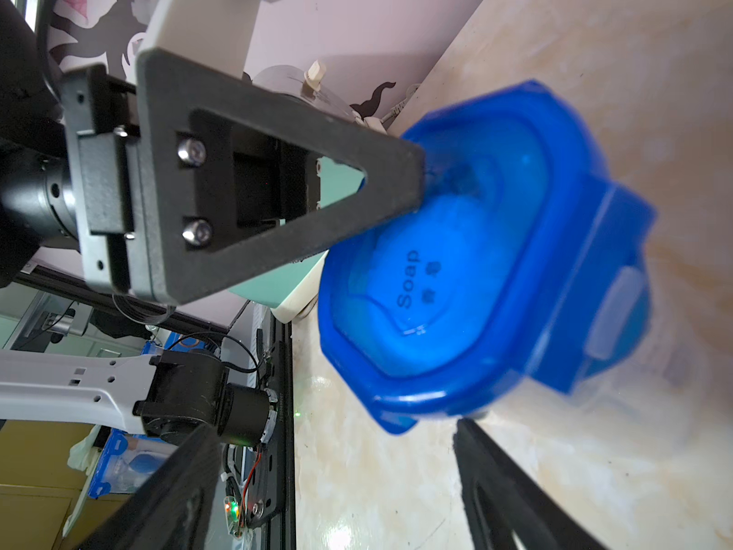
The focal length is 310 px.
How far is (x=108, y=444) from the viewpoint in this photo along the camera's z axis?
498mm

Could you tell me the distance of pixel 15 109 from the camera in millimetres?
105

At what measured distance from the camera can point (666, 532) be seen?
0.449 ft

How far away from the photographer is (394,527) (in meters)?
0.222

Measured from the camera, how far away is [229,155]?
91 mm

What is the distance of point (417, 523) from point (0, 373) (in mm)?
382

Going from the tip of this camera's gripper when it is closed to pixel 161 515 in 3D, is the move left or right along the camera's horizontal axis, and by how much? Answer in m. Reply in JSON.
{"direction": "left", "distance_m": 0.033}

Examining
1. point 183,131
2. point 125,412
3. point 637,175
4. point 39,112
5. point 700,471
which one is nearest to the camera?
point 183,131

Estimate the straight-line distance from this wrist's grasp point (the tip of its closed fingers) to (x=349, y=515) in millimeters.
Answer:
206

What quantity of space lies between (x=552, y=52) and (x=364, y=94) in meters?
0.276

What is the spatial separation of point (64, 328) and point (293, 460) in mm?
751

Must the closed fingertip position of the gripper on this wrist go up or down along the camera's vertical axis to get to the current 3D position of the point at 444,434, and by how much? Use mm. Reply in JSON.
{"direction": "down", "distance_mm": 53}

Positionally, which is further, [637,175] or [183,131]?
[637,175]

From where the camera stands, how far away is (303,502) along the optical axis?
301 mm

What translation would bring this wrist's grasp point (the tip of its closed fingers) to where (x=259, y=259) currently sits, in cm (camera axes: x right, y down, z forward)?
(-2.2, -5.2, -1.1)

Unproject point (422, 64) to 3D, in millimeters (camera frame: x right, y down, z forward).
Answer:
(81, -293, 459)

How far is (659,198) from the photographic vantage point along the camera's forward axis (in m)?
0.177

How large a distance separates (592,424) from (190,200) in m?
0.199

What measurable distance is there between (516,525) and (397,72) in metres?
0.515

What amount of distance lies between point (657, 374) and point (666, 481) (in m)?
0.040

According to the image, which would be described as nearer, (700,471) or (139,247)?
(139,247)

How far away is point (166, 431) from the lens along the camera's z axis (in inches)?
11.65

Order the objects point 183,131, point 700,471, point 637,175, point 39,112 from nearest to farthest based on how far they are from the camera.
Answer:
point 183,131 < point 39,112 < point 700,471 < point 637,175

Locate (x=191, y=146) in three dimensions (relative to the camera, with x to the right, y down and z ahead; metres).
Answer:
(-0.048, -0.033, 0.079)

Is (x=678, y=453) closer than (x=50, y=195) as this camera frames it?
No

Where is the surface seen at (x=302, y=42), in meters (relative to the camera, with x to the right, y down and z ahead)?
(-0.091, -0.305, 0.417)

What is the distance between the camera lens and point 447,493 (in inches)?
8.02
